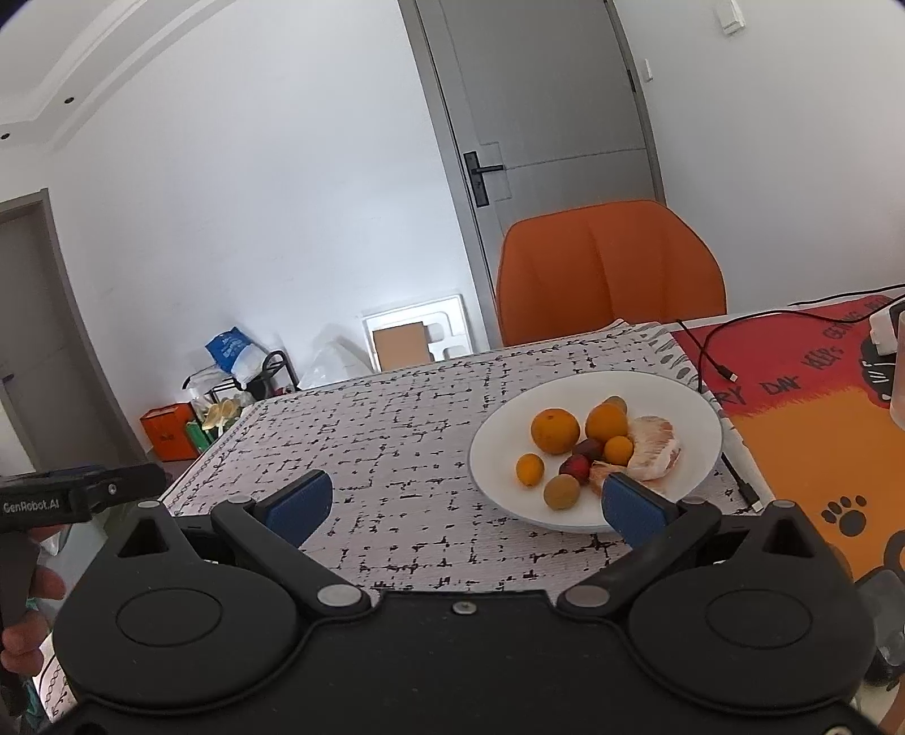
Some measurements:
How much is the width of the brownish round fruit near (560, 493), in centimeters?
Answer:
I'd say 2.7 centimeters.
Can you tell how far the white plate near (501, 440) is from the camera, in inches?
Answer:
Depth: 14.5 inches.
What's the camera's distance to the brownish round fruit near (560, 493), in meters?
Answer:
The brownish round fruit near (560, 493) sits about 0.293 meters away.
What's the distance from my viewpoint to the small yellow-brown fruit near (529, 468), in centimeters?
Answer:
Somewhere near 32.4 centimeters.
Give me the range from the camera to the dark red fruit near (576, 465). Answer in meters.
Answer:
It's about 0.311 meters away.
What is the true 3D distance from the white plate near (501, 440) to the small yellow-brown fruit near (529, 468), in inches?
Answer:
Around 2.0 inches.
